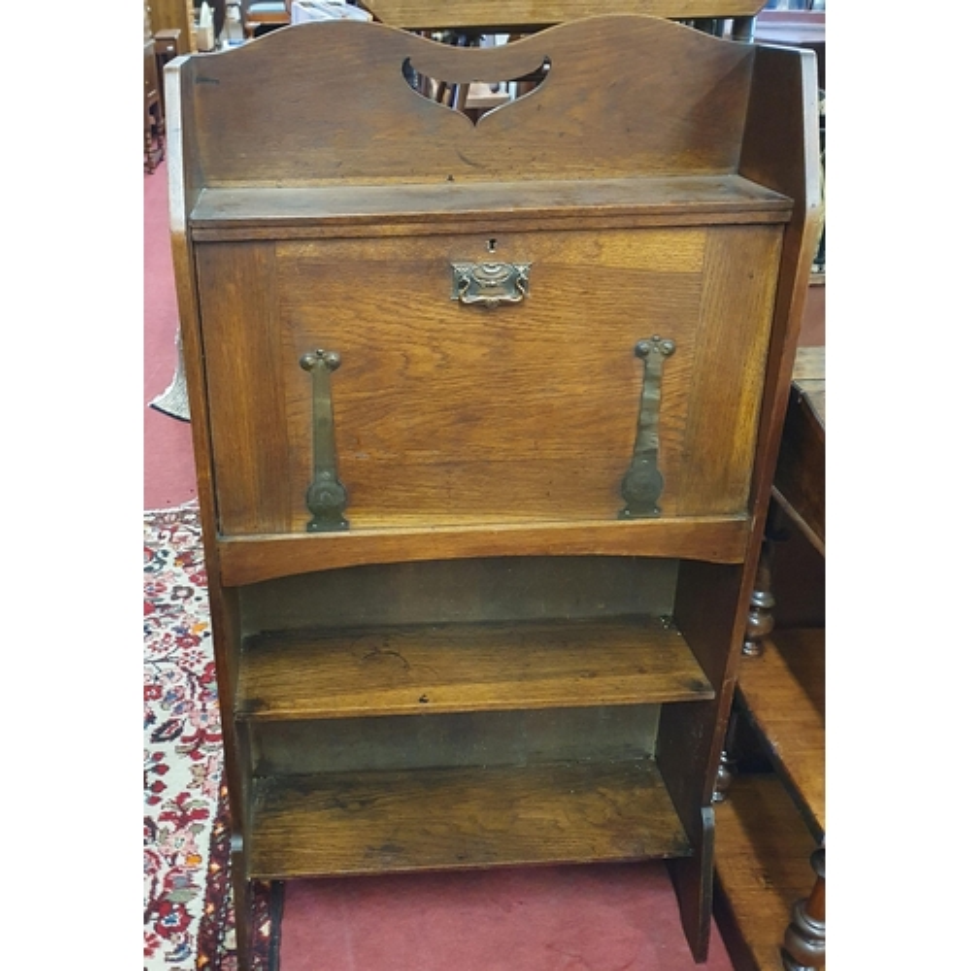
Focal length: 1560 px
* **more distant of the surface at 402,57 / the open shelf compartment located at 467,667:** open shelf compartment located at 467,667
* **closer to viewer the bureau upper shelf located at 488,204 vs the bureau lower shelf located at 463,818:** bureau upper shelf
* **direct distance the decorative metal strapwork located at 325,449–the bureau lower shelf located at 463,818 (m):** 0.75
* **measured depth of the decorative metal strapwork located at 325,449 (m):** 1.98
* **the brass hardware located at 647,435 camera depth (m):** 2.02
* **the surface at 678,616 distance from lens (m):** 2.41
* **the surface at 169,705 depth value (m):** 2.90
